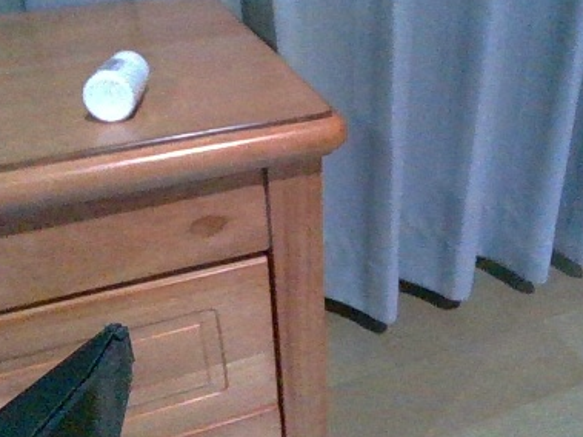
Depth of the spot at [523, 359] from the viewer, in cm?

approximately 86.6 centimeters

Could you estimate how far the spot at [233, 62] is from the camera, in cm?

approximately 47.9 centimeters

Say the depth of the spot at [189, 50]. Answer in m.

approximately 0.516 meters

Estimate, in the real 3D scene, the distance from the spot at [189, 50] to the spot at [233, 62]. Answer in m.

approximately 0.057 meters

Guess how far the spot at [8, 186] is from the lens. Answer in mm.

approximately 332 millimeters

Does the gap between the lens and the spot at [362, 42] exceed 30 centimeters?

yes

